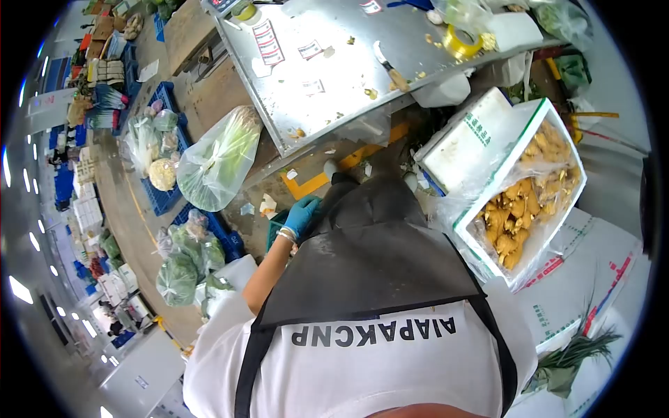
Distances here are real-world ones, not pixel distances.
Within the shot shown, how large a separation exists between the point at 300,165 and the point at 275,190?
10.57 inches

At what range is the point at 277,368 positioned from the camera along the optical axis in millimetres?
143

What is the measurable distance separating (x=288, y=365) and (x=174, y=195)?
2272 mm

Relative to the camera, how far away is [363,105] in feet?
1.777

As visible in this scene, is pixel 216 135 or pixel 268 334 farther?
pixel 216 135

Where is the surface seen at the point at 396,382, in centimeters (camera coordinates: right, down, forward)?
(5.4, 14.3, 12.4)

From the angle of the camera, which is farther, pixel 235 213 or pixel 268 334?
pixel 235 213

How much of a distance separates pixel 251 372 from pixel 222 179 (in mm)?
797

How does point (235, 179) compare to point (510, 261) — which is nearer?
point (510, 261)

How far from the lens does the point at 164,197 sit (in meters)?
1.756

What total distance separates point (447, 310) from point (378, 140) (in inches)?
37.56

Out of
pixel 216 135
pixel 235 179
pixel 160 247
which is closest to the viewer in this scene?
pixel 216 135

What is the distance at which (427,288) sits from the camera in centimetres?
21.0

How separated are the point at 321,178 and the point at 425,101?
0.897 meters

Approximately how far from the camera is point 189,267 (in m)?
1.400

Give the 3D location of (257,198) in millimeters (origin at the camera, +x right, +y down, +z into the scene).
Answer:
(-580, -64, 1637)

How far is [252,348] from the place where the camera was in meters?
0.162

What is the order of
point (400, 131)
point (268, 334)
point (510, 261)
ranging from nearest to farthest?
point (268, 334), point (510, 261), point (400, 131)

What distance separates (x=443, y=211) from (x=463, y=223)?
0.256ft

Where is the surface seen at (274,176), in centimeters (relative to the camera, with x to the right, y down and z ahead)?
(-40.2, -22.5, 151.4)

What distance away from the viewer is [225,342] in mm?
175

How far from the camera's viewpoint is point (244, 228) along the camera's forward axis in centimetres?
170.8

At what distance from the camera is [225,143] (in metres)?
0.748
